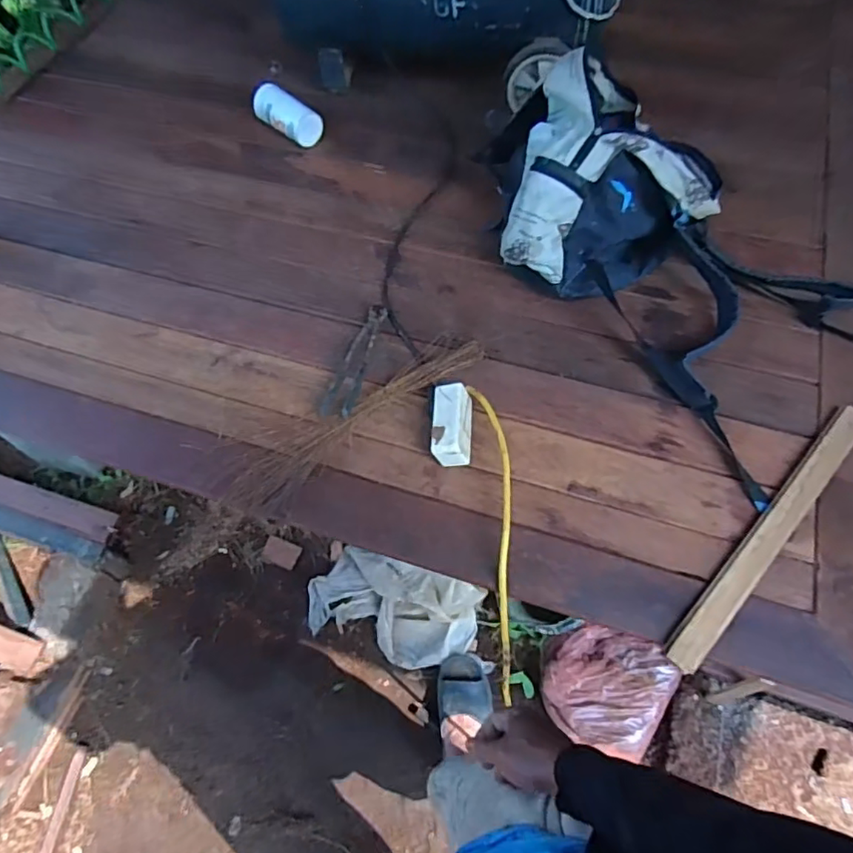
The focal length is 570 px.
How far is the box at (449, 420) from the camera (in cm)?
79.7
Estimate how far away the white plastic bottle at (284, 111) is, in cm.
110.6
